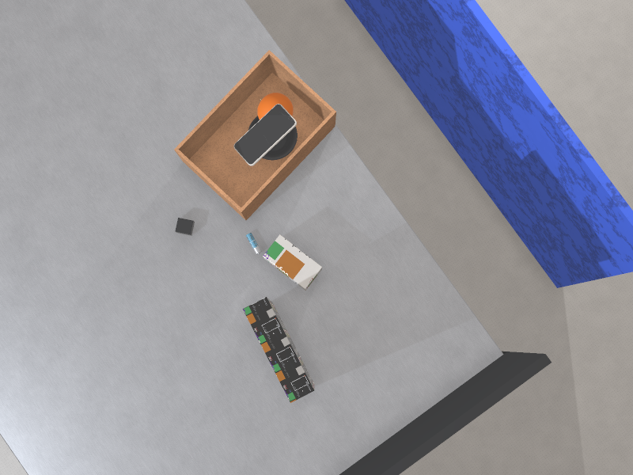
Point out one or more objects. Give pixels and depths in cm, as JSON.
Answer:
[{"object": "block", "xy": [184, 226], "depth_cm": 257.0}, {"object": "phone", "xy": [265, 134], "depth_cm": 248.9}]

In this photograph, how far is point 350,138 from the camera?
342.0cm

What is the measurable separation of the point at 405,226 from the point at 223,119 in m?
0.484

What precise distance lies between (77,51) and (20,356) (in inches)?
28.21

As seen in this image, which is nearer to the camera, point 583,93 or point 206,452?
point 206,452

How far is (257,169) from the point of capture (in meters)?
2.609

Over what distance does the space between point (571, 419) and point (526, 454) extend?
0.169 meters

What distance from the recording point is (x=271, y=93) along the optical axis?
2.529m

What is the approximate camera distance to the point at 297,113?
2621 millimetres

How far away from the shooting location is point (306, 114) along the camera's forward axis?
2.621 metres

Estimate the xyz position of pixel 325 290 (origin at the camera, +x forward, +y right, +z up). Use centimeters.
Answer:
(258.7, 2.1, -12.2)

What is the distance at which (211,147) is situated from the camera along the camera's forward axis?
2.614 metres

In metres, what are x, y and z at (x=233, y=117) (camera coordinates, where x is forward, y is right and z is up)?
(2.620, -0.193, 0.277)

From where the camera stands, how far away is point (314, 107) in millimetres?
2576

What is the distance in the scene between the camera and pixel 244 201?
2602 mm

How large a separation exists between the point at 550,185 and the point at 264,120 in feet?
2.387

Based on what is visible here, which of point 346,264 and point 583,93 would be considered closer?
point 346,264

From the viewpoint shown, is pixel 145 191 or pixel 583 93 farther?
pixel 583 93
